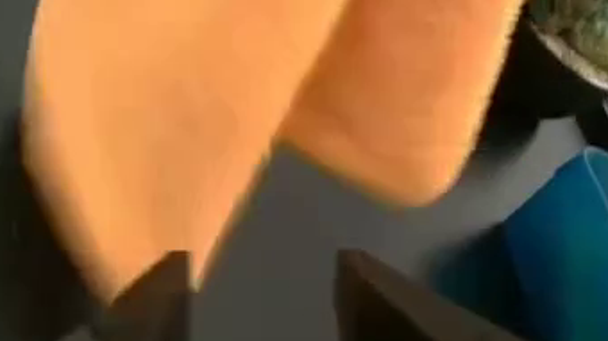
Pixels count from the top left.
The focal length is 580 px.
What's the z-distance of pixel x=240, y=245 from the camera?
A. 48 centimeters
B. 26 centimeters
B
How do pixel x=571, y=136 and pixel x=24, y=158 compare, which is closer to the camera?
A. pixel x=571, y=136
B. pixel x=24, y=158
B
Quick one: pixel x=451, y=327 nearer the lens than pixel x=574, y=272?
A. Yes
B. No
A
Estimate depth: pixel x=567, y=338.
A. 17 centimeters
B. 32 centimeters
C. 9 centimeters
B
